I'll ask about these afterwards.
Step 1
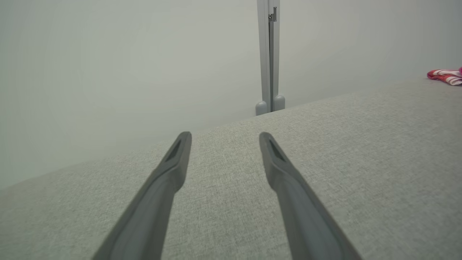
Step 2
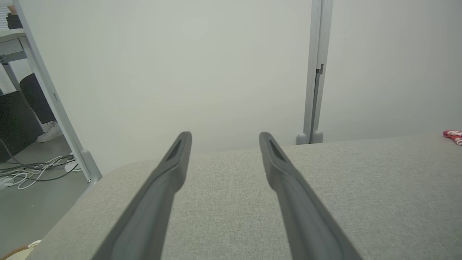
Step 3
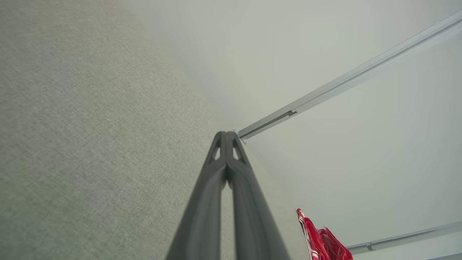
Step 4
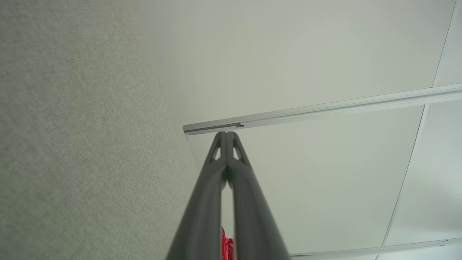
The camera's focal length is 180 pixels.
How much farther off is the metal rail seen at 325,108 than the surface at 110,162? 50.3 centimetres
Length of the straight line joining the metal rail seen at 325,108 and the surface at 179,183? 62.0 centimetres
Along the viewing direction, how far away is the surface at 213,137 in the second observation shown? 71.9 centimetres
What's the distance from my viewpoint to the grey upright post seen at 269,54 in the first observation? 50.8 centimetres
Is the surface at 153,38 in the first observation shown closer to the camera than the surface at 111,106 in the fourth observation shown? nope
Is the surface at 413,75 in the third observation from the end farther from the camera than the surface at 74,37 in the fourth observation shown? yep
